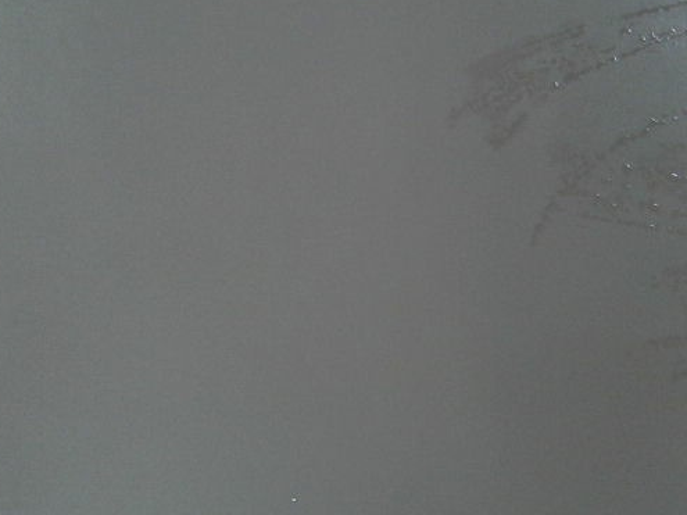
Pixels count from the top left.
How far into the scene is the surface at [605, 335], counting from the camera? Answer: roughly 0.382 m
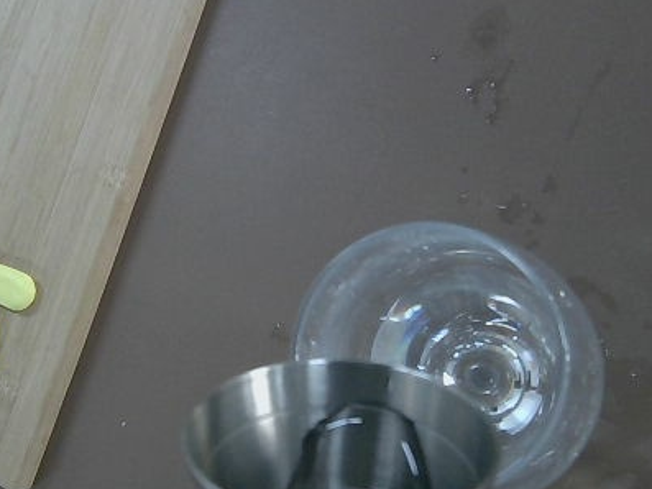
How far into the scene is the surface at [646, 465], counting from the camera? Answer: roughly 0.329 m
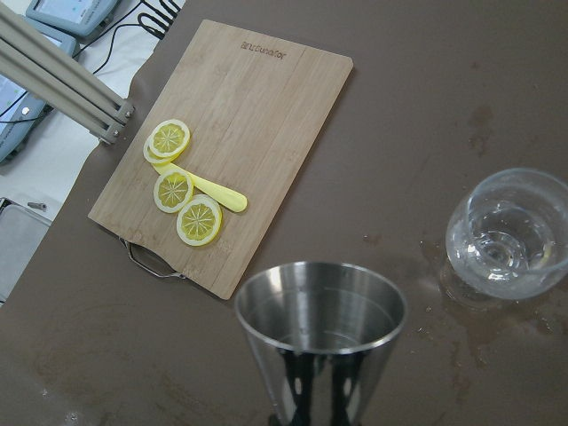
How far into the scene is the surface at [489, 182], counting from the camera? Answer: roughly 0.246 m
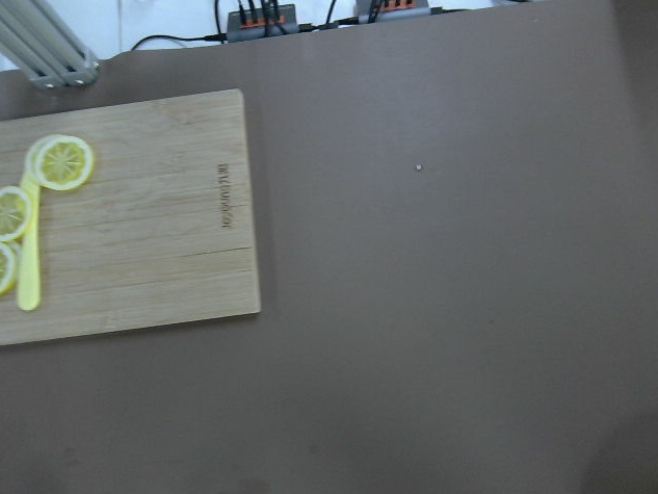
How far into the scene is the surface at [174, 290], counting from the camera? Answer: roughly 0.474 m
